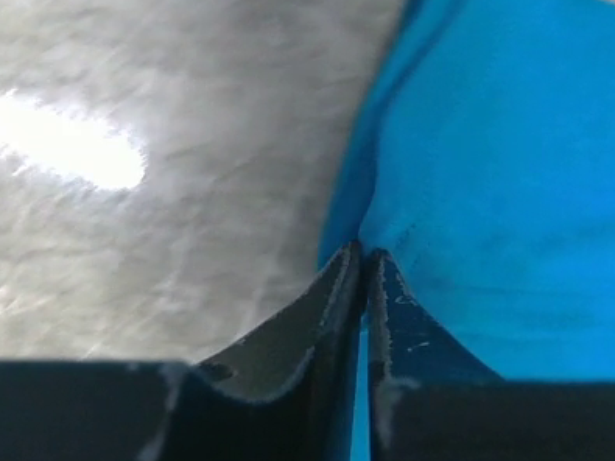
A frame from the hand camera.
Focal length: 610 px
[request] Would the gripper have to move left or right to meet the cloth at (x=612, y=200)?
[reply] Right
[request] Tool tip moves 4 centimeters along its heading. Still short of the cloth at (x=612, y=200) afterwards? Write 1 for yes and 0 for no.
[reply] 0
